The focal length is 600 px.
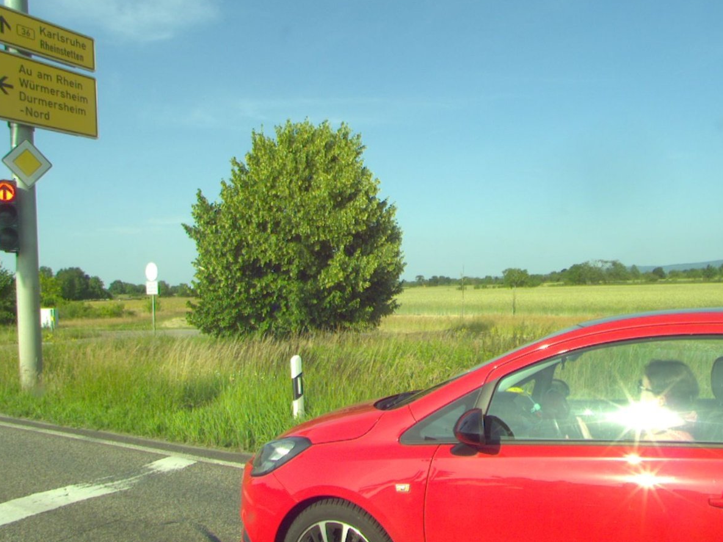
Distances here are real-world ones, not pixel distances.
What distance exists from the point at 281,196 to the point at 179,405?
10.4m

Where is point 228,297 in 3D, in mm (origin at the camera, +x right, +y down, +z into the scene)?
(-3960, 762, 17633)

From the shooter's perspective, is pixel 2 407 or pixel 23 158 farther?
pixel 23 158

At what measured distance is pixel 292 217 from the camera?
1729 cm

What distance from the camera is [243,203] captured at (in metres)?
17.3

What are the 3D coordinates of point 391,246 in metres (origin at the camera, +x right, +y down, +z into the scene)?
(0.90, -0.71, 18.29)

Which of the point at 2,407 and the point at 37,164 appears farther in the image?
the point at 37,164

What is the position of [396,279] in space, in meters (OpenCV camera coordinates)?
(1.12, 0.27, 19.68)

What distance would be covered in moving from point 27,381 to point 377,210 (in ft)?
39.3

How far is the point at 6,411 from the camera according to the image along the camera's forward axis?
27.9ft

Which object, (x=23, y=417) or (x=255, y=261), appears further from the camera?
(x=255, y=261)

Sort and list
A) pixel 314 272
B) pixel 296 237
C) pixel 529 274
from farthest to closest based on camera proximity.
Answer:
pixel 529 274, pixel 296 237, pixel 314 272

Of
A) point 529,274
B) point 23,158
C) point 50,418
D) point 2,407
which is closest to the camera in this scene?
point 50,418

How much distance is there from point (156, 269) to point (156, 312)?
47335mm

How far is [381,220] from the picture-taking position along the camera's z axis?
63.1 ft

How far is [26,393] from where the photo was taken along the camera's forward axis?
9.13m

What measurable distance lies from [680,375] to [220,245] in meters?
15.9

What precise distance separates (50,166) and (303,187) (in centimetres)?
845

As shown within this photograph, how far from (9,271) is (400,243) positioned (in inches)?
850

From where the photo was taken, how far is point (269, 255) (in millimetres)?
17437

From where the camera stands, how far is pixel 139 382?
8639 millimetres

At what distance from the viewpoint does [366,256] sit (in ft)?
60.6

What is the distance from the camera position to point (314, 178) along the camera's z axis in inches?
719
